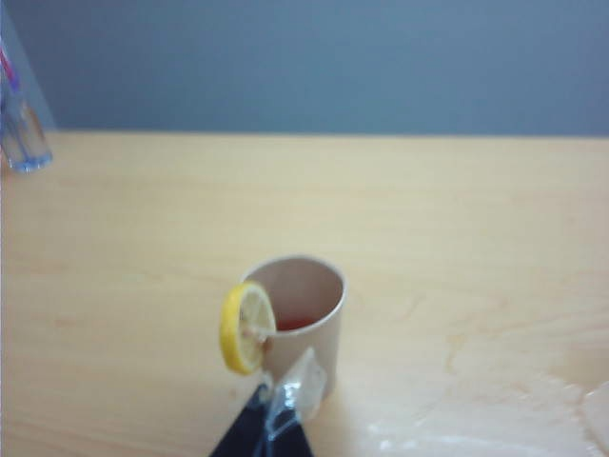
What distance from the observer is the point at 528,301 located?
1.262 feet

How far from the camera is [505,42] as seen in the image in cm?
91.3

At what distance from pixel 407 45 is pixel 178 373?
2.839ft

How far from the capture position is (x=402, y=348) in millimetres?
351

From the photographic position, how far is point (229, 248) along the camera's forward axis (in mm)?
483

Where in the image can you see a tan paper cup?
(304, 314)

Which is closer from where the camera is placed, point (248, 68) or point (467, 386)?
point (467, 386)

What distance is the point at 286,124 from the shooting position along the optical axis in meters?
1.18

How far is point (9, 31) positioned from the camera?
129.0 cm

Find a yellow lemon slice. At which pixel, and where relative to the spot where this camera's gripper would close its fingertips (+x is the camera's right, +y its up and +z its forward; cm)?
(247, 328), offset (-2.8, -2.0, 15.5)

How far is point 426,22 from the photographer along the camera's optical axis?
92.0cm

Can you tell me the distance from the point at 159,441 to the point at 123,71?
47.65 inches

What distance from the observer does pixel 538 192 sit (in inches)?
20.89

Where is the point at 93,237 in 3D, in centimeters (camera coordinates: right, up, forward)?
(-26.1, -0.9, 51.8)

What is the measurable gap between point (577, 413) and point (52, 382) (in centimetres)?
39.3

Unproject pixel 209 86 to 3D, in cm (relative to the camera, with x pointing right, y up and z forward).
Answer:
(-28.0, 39.2, 118.2)

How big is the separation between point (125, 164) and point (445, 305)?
54.0 cm

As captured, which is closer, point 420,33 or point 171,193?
point 171,193

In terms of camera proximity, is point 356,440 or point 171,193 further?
point 171,193
